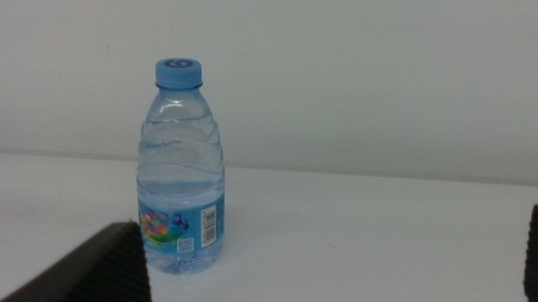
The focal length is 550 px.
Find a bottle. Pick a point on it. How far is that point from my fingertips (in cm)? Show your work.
Where the fingertips would meet: at (343, 270), depth: about 11.9 cm
Bottle: at (179, 155), depth: about 41.7 cm
Forward = object depth - fingertip depth = 41.7 - 11.9 = 29.8 cm
Right of the fingertips: about -10.6 cm
Down from the fingertips: about -0.7 cm
Total distance = sqrt(forward^2 + right^2 + down^2) = sqrt(29.8^2 + (-10.6)^2 + (-0.7)^2) = 31.6 cm
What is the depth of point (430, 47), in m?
0.63
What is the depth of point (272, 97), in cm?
65.6
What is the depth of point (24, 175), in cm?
55.7
